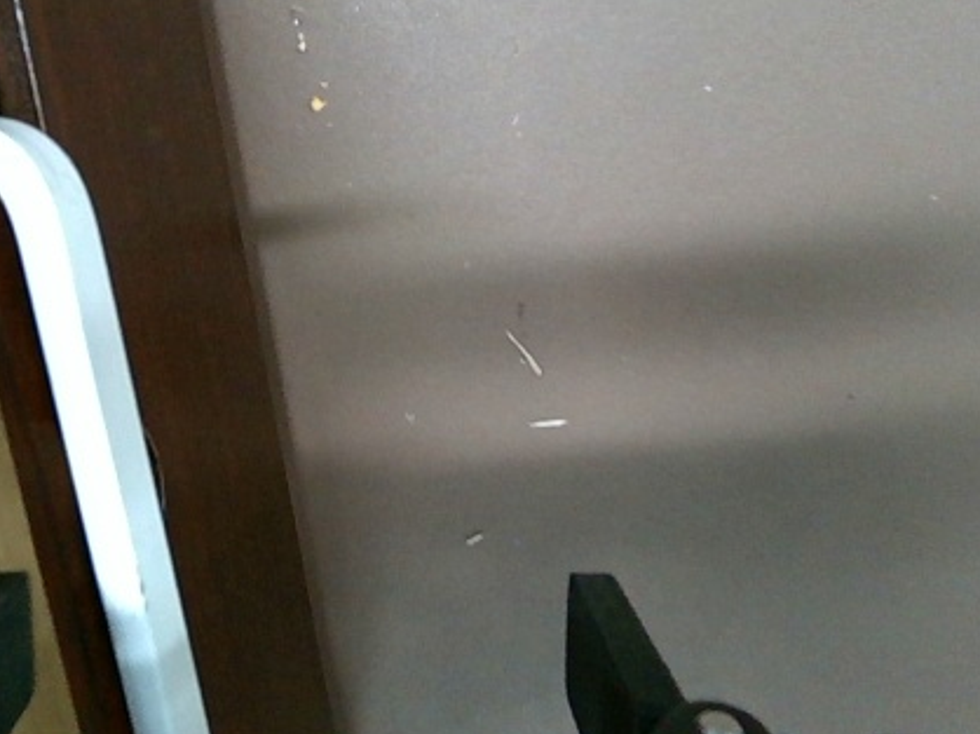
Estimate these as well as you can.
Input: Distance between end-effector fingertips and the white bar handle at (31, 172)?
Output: From the fingertips, the distance to the white bar handle at (31, 172) comes to 8.9 centimeters.
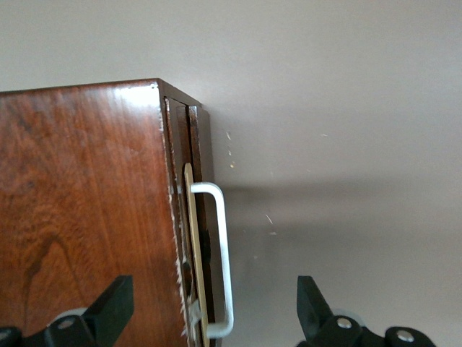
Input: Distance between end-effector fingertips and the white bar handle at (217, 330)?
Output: From the fingertips, the distance to the white bar handle at (217, 330) comes to 16.0 centimeters.
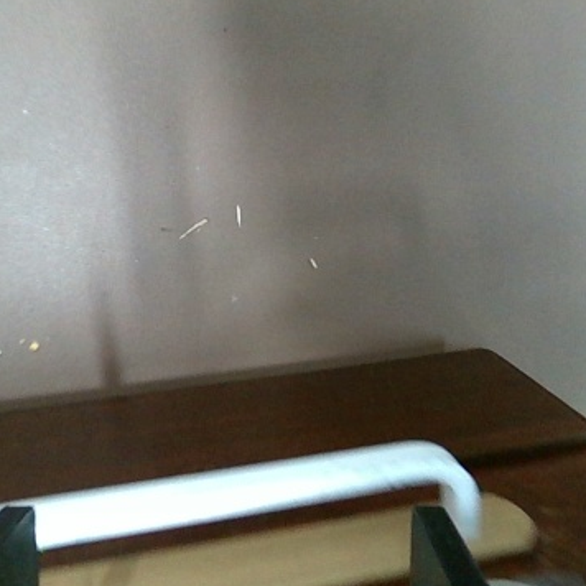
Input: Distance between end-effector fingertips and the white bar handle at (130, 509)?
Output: From the fingertips, the distance to the white bar handle at (130, 509) comes to 4.1 centimeters.
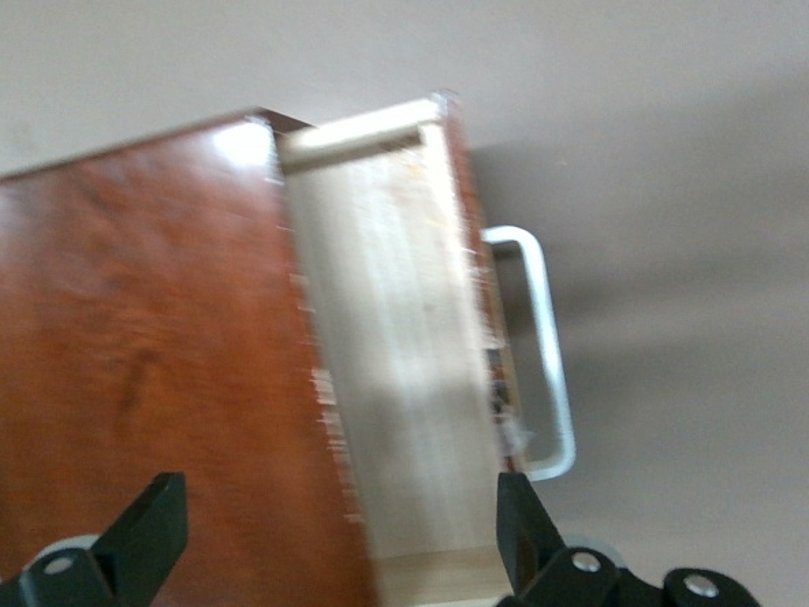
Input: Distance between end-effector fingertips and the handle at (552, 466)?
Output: From the fingertips, the distance to the handle at (552, 466) comes to 38.4 centimeters.
